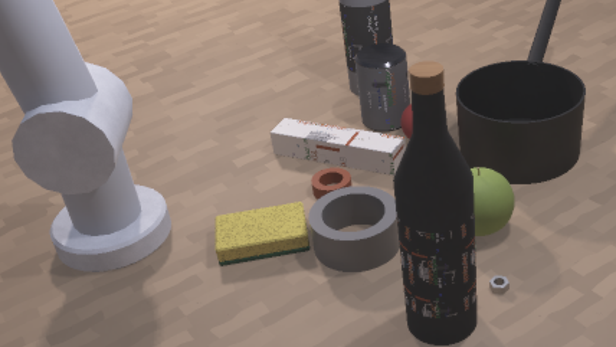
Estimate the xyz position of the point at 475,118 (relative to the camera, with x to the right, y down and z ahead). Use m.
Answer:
(0.213, -0.070, 1.040)

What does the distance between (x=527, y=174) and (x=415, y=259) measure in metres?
0.32

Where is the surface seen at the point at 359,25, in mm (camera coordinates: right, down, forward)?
(77, -221, 1242)

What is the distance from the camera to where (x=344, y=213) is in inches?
40.45

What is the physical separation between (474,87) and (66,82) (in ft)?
1.75

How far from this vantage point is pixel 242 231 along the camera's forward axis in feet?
3.34

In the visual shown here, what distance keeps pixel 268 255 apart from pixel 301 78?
1.521 feet

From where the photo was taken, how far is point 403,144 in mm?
1127

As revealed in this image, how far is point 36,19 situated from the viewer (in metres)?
0.90

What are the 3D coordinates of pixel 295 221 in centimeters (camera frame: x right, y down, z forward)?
(-1.4, 5.8, 102.0)

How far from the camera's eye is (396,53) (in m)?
1.17

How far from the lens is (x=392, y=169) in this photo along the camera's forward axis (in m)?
1.11

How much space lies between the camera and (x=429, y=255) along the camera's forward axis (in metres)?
0.78

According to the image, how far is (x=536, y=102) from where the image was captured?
116.4 centimetres

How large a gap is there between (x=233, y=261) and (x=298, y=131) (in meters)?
0.25

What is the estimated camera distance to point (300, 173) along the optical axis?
3.787ft
